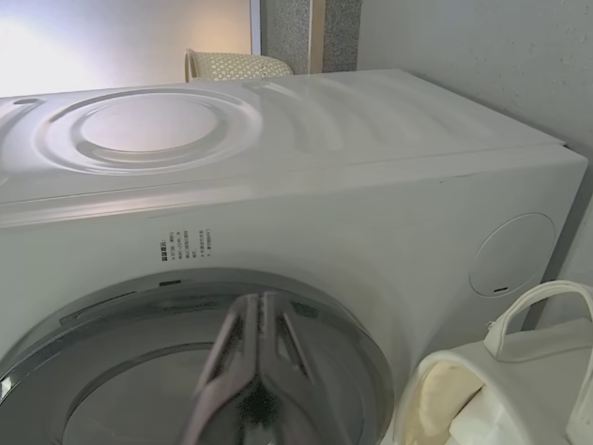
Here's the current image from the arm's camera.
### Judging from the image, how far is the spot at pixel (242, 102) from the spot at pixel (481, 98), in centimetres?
35.4 cm or so.

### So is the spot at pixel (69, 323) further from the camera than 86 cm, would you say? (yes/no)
No

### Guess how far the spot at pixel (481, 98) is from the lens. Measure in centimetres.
70.6 cm, roughly.

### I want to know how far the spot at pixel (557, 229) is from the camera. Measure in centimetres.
It's about 54.7 cm away.

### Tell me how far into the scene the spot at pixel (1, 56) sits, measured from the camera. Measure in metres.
Approximately 1.123 m.

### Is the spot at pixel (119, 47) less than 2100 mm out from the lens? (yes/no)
Yes

